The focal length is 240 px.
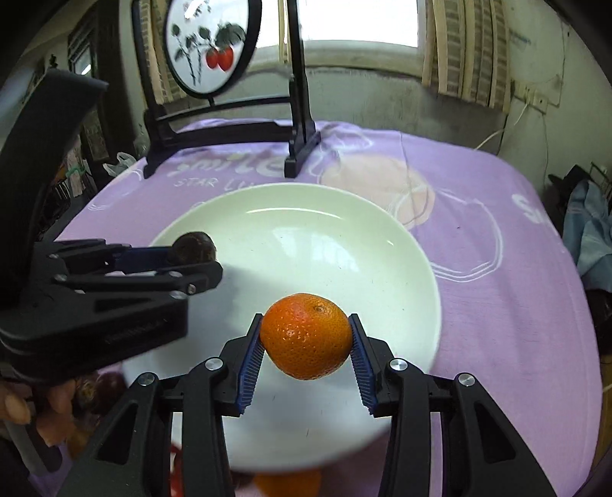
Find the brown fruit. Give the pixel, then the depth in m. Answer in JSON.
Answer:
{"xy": [193, 247], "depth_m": 0.152}

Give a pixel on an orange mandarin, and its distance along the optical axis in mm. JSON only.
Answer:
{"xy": [306, 335], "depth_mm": 94}

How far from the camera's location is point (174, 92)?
0.773m

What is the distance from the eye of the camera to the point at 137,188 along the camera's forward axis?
0.362 metres

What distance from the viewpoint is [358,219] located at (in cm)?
22.1

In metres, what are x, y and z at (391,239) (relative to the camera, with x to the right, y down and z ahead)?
(0.074, -0.019, 0.198)

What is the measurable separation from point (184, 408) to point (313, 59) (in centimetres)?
104.9

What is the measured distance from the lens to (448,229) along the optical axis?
221 mm

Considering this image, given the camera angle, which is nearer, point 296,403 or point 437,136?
point 296,403

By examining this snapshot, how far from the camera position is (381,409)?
0.062m

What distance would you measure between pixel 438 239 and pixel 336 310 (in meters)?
0.168

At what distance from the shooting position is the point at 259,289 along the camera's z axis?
7.63 inches

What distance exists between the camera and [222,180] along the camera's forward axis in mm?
320

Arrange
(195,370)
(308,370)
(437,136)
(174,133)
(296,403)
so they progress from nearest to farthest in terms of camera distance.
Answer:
(195,370) → (308,370) → (296,403) → (174,133) → (437,136)

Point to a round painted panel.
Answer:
[212, 46]

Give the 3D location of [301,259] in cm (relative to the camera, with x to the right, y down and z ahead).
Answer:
(-0.5, -0.1, 21.2)

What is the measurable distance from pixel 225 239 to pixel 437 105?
939mm

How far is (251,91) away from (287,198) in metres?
0.937

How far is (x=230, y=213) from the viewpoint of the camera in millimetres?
241

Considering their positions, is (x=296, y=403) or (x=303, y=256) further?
(x=303, y=256)
